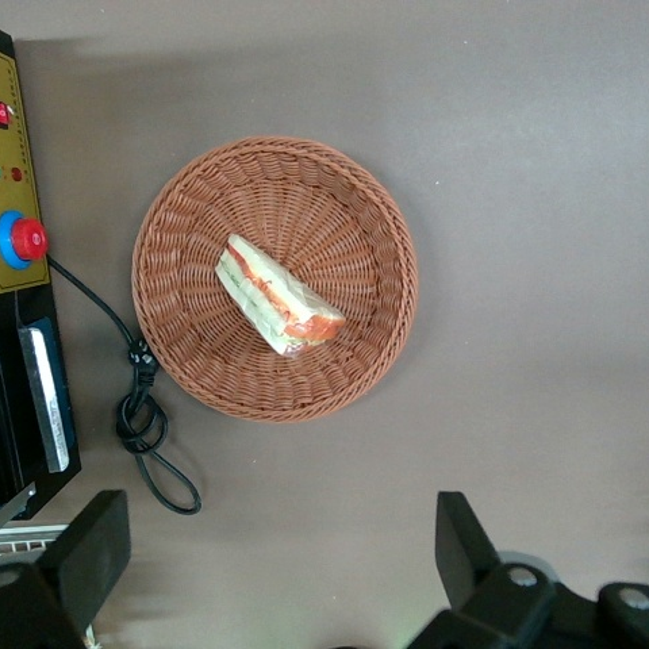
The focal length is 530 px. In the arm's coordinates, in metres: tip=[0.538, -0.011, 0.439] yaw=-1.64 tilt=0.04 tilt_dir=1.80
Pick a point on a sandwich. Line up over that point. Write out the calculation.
Sandwich: at (279, 295)
Spot straight below the gripper: (325, 323)
Gap right in the picture ≈ -0.042 m
Gap up in the picture ≈ 0.027 m
Picture right, in the arm's axes = (cos(yaw), sin(yaw)) = (cos(-1.64), sin(-1.64)) = (-0.069, -0.998)
Picture up, in the arm's axes = (-sin(yaw), cos(yaw)) = (0.998, -0.069)
Move = gap right × picture right + gap up × picture up = -0.042 × (-0.069, -0.998) + 0.027 × (0.998, -0.069) = (0.030, 0.040) m
New position = tip + move = (0.538, -0.011) + (0.030, 0.040) = (0.568, 0.029) m
Length of the move = √(0.030² + 0.040²) = 0.050 m
Lined up to begin with (within 0.02 m)? 0.050 ≥ 0.02, so no
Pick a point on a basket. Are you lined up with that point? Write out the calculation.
Basket: at (185, 204)
Spot straight below the gripper: (325, 323)
Gap right in the picture ≈ -0.145 m
Gap up in the picture ≈ 0.114 m
Picture right, in the arm's axes = (cos(yaw), sin(yaw)) = (cos(-1.64), sin(-1.64)) = (-0.069, -0.998)
Picture up, in the arm's axes = (-sin(yaw), cos(yaw)) = (0.998, -0.069)
Move = gap right × picture right + gap up × picture up = -0.145 × (-0.069, -0.998) + 0.114 × (0.998, -0.069) = (0.124, 0.137) m
New position = tip + move = (0.538, -0.011) + (0.124, 0.137) = (0.662, 0.126) m
Length of the move = √(0.124² + 0.137²) = 0.185 m
Lined up (within 0.02 m)? 0.185 ≥ 0.02, so no
